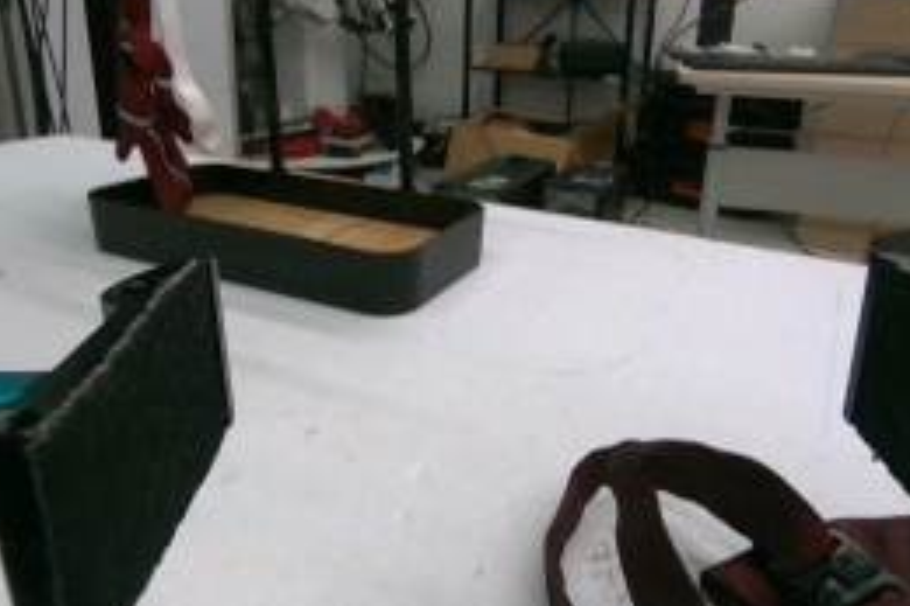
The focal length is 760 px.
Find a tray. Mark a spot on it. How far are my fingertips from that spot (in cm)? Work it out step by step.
Where the fingertips would meet: at (518, 309), depth: about 11.2 cm
Tray: at (358, 222), depth: about 42.7 cm
Forward = object depth - fingertip depth = 42.7 - 11.2 = 31.5 cm
Right of the fingertips: about -6.4 cm
Down from the fingertips: about -3.0 cm
Straight-line distance = sqrt(forward^2 + right^2 + down^2) = sqrt(31.5^2 + (-6.4)^2 + (-3.0)^2) = 32.3 cm
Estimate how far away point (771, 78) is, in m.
1.37
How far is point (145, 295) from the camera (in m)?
0.08
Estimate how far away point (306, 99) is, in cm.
313.0
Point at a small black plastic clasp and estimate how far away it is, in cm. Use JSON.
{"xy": [848, 579], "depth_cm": 16.0}
